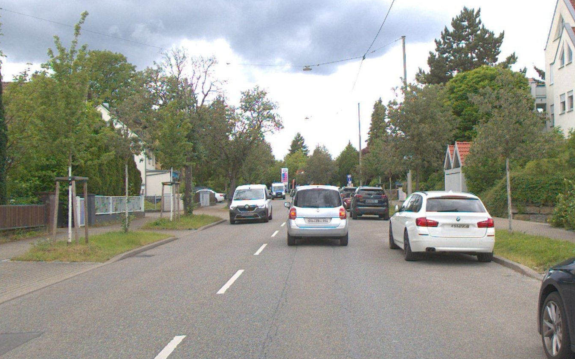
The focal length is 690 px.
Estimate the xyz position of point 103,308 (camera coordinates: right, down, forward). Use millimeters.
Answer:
(-2561, 1718, 9737)

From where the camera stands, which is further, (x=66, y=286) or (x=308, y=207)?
(x=308, y=207)

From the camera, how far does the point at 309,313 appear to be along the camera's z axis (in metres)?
8.50

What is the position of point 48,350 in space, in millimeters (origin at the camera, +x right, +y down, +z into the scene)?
(-2422, 1662, 7143)

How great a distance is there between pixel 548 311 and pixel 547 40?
44.5 metres

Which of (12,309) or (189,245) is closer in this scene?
(12,309)

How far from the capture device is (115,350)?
7.02 m

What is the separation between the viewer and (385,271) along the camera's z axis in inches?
499

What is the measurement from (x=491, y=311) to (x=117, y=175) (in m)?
25.5

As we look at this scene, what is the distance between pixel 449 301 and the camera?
946 cm

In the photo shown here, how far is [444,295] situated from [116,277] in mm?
6605

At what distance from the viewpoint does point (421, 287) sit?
10.8 meters

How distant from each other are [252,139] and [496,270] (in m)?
37.9

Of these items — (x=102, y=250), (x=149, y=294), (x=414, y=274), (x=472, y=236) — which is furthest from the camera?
(x=102, y=250)

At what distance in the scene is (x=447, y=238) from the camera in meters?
13.8

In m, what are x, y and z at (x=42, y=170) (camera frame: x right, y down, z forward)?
(-9.79, -0.35, 28.19)

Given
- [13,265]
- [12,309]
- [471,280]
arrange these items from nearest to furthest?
1. [12,309]
2. [471,280]
3. [13,265]

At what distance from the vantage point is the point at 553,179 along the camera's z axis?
105 ft

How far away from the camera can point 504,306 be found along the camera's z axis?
9.00 m

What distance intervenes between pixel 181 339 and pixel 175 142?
23125 mm

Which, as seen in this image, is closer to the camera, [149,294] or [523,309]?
[523,309]

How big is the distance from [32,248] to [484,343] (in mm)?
15105

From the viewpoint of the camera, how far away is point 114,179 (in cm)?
3151
